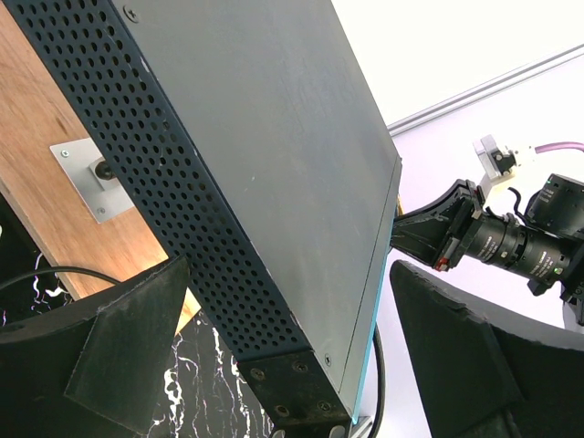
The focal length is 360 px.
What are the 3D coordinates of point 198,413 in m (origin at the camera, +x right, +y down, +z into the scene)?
(-0.126, 0.254, 0.468)

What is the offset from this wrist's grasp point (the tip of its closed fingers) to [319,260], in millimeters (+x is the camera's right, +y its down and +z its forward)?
(15, 0, 34)

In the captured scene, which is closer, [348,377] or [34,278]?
[348,377]

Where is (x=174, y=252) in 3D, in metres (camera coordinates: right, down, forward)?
(-0.051, 0.013, 0.152)

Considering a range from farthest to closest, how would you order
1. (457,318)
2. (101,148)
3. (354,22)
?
(354,22), (101,148), (457,318)

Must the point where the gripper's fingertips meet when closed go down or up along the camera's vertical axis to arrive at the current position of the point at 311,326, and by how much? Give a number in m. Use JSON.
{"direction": "down", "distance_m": 0.026}

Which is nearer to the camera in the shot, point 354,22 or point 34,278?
point 34,278

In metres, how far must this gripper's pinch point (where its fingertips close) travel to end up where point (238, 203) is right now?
0.035

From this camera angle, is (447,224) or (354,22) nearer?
(447,224)

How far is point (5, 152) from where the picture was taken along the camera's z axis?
1.161 ft

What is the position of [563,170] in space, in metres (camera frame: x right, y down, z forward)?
(0.631, -0.122, 0.821)

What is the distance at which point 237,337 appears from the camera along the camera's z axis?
16.1 cm

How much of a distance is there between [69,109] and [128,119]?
1.254 feet

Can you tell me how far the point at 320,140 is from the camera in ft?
0.807

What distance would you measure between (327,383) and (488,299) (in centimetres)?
84.6

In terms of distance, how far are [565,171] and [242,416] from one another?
87.1 centimetres

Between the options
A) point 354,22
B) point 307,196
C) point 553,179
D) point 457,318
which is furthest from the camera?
point 354,22

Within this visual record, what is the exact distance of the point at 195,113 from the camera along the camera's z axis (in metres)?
0.134

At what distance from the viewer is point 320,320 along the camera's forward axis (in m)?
0.164

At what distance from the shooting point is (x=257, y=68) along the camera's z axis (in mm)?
195

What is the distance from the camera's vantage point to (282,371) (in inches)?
6.29

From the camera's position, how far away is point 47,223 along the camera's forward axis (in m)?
0.367

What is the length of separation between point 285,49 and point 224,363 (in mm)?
458

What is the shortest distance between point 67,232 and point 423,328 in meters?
0.393

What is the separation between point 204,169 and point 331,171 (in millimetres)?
132

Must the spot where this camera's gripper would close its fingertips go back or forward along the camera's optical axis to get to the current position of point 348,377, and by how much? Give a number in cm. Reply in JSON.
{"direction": "forward", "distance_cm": 1.9}

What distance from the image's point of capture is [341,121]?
311 mm
